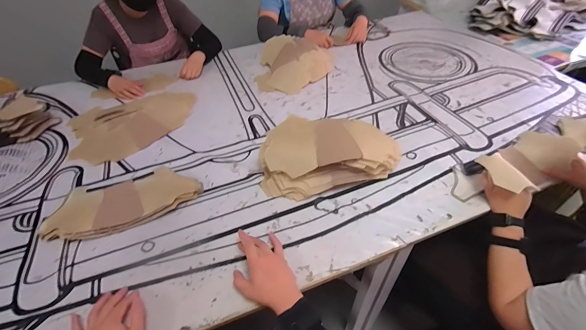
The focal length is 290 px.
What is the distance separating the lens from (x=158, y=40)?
1436mm

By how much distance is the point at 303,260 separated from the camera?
63.4 centimetres

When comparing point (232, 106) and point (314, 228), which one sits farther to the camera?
point (232, 106)

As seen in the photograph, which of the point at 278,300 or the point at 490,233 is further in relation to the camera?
the point at 490,233

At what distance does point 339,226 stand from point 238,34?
1.54 meters

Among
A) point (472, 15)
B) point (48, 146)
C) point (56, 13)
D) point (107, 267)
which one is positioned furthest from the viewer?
point (472, 15)

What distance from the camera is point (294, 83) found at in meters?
1.11

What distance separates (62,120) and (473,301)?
147.2 centimetres

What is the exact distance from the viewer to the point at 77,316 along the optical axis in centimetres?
56.6

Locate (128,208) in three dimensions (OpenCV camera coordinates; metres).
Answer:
(-0.411, 0.110, 0.727)

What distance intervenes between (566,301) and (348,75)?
3.049 feet

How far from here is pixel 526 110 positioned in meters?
0.94

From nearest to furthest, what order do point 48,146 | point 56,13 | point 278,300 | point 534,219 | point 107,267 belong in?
1. point 278,300
2. point 107,267
3. point 534,219
4. point 48,146
5. point 56,13

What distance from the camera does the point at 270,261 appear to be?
59.4cm

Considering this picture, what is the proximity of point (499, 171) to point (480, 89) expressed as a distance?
52.1cm

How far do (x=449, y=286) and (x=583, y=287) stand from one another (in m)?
0.33

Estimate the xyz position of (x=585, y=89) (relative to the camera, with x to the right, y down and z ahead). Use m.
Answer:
(1.003, -0.260, 0.996)

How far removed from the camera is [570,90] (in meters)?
0.99

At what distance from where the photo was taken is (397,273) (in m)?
0.82

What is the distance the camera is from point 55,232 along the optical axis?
26.68 inches

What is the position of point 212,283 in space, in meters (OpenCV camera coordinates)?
(-0.169, 0.248, 0.608)

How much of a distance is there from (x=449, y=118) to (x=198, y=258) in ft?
2.81
